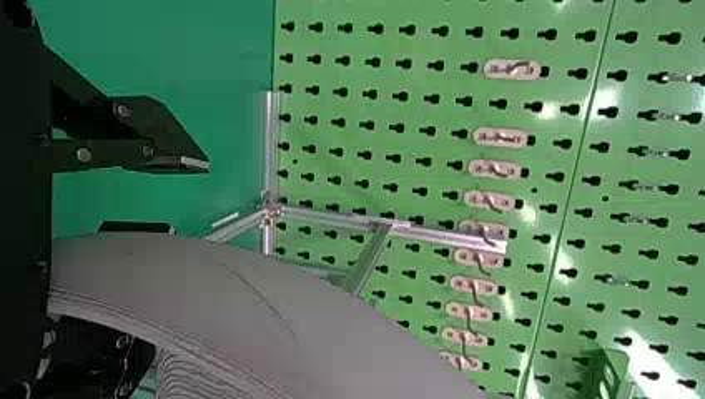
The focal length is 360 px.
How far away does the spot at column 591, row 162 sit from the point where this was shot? It's roughly 507 mm from the lens.
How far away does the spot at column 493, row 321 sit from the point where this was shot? It's roughly 572 mm from the lens.
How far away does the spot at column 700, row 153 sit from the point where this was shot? It's roughly 473 mm from the lens.
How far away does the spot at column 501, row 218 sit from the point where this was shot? It's roughly 550 mm from the lens.
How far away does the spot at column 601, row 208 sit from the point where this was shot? It's roughly 512 mm from the lens.
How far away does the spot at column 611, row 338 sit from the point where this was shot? It's roughly 530 mm from the lens.
